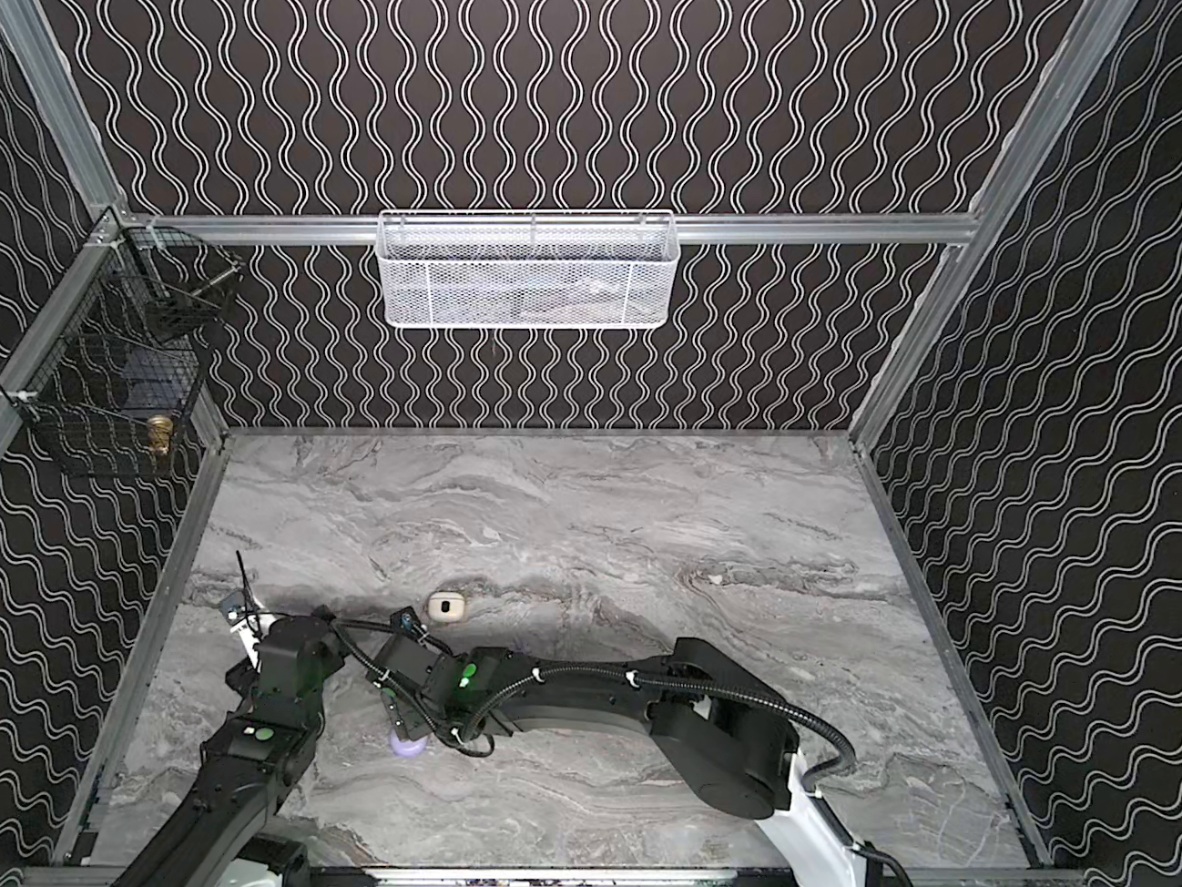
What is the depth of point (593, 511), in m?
1.128
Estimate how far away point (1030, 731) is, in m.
0.871
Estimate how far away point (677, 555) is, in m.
1.068
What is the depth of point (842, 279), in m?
1.029
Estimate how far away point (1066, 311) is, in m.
0.804
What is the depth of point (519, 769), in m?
0.867
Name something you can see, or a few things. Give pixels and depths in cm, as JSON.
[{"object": "black wire basket", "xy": [112, 372], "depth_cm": 95.2}, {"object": "white wire mesh basket", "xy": [583, 277], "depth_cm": 96.7}]
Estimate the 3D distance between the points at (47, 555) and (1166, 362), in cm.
122.5
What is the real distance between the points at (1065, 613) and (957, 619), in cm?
21.4
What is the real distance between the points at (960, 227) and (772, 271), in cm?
24.3
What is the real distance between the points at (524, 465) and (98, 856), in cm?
80.3
